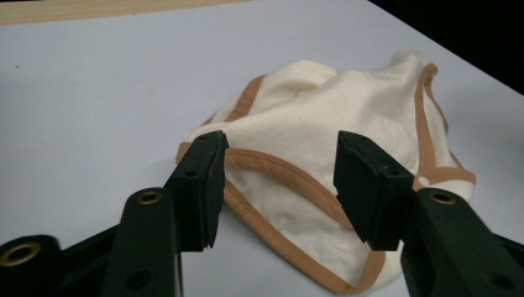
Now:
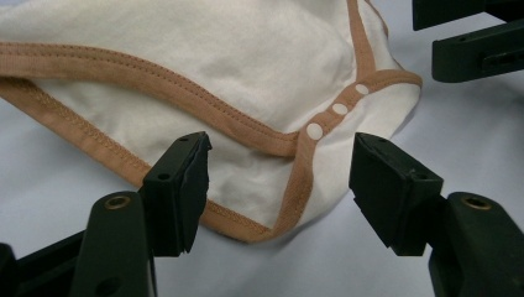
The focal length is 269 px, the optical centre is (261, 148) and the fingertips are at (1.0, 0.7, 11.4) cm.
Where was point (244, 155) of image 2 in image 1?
[335, 227]
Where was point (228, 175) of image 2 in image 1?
[322, 240]
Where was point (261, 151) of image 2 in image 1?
[346, 225]
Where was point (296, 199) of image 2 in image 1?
[373, 268]
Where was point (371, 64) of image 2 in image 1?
[432, 159]
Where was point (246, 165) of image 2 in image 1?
[335, 234]
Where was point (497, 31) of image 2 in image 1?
out of view
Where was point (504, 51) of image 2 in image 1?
out of view
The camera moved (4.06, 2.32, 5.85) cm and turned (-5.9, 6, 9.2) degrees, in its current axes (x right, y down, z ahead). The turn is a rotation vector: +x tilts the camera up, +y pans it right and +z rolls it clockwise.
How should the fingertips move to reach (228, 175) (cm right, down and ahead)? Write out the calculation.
Match in image 1: (322, 240)
Lens distortion: small
With the camera's turn undone = (322, 240) rotated by (5.9, -6, -9.2) degrees = (303, 200)
Disparity in x = 303 - 228 = 75 px
Pixels from centre = 303 - 261 = 42 px
Depth = (focal length · move right - pixels from centre · move ahead) / disparity = (269 · 4.06 - 42 · 5.85) / 75 = (1092.14 - 245.7) / 75 = 846.44 / 75 = 11.3 cm
Right of the camera = (x - centre x) · depth / focal length = (228 - 261) · 11.3 / 269 = -1.4 cm
Down from the camera = (y - centre y) · depth / focal length = (175 - 148) · 11.3 / 269 = 1.1 cm
Offset = (right, down, depth) - fingertips = (-1.4, 1.1, 11.3) - (1.0, 0.7, 11.4) = (-2.4, 0.4, -0.1) cm
Between the fingers? maybe
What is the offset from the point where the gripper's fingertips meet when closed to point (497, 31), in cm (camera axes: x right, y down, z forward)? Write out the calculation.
Match in image 1: out of view, so can't triangulate
Depth by eye ≈ 14.2 cm
Right of the camera = (x - centre x) · depth / focal length = (497 - 261) · 14.2 / 269 = 12.5 cm
Down from the camera = (y - centre y) · depth / focal length = (31 - 148) · 14.2 / 269 = -6.2 cm
Offset = (right, down, depth) - fingertips = (12.5, -6.2, 14.2) - (1.0, 0.7, 11.4) = (11.5, -6.9, 2.8) cm
Between the fingers? no
